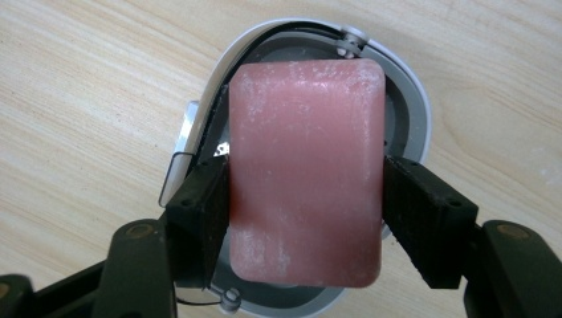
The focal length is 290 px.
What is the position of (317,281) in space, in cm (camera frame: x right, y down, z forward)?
(1.2, 3.8, 9.0)

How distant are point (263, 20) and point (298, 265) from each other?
118mm

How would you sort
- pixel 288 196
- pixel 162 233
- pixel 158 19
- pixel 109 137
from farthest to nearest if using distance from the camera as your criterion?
pixel 109 137
pixel 158 19
pixel 288 196
pixel 162 233

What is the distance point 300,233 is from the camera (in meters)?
0.09

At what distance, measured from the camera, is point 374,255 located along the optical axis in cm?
8.8

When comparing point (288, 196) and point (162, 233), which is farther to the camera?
point (288, 196)

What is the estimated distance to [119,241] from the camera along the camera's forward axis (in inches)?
2.50

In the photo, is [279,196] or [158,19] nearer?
[279,196]

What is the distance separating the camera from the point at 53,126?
0.17m

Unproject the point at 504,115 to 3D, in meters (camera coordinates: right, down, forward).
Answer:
(0.113, -0.022, 0.144)

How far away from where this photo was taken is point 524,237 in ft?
0.21

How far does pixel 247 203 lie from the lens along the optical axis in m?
0.09

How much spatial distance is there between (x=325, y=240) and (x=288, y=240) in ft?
0.04

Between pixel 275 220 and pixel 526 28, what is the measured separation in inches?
5.83

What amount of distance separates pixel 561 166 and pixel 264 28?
6.46 inches

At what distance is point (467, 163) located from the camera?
0.499 ft

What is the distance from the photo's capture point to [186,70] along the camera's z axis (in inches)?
6.18

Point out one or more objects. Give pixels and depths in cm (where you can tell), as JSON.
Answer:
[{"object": "pink soap bar", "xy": [305, 172]}, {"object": "wooden table", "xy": [85, 100], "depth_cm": 16.8}, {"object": "oval grey-and-white soap dish", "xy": [410, 119], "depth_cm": 12.2}]
